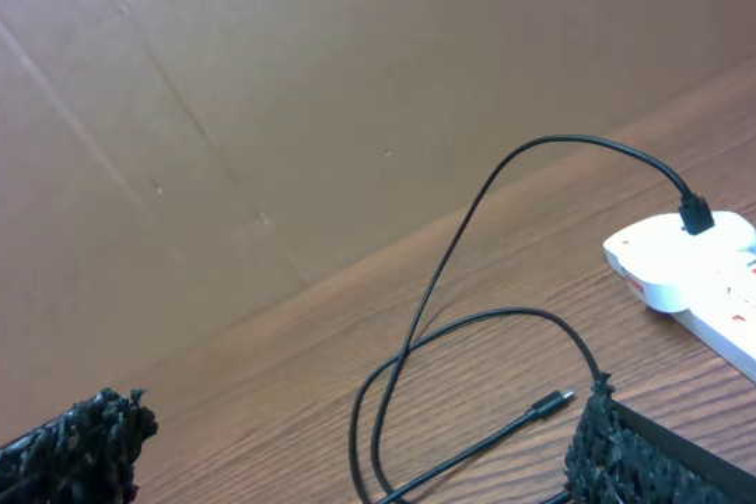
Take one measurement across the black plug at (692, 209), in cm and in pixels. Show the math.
Physical size: about 2.3 cm
Edges: (686, 197), (703, 230)
Size in the image = sqrt((703 - 686)^2 + (230 - 197)^2) = 37 px
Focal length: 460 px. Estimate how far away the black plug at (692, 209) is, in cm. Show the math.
Distance from the camera = focal length * physical size / size in the image = 460 * 2.3 / 37 = 28.6 cm
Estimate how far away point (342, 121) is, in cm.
58.2
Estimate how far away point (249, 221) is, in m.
0.636
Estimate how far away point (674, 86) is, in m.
0.566
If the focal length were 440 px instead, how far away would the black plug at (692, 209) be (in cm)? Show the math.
Distance from the camera = focal length * physical size / size in the image = 440 * 2.3 / 37 = 27.4 cm
